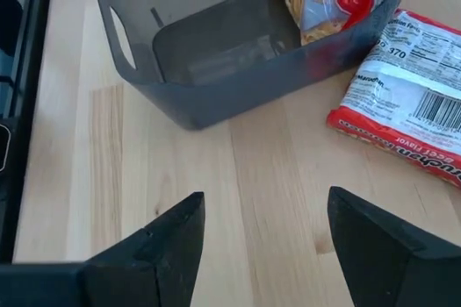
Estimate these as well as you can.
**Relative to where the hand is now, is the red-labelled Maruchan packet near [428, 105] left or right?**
Right.

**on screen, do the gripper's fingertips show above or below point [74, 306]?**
Above.

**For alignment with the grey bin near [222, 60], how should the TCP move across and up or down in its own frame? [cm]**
2.4 centimetres left, 4.9 centimetres up.

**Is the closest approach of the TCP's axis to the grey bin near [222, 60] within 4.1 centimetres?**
Nope.

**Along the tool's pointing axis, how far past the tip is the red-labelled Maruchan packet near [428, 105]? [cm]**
8.9 centimetres.

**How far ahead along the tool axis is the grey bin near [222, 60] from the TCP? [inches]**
6.9 inches.

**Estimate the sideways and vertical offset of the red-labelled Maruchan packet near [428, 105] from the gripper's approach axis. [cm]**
11.4 centimetres right, 2.3 centimetres up.

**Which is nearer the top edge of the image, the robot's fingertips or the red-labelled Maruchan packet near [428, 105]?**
The red-labelled Maruchan packet near [428, 105].

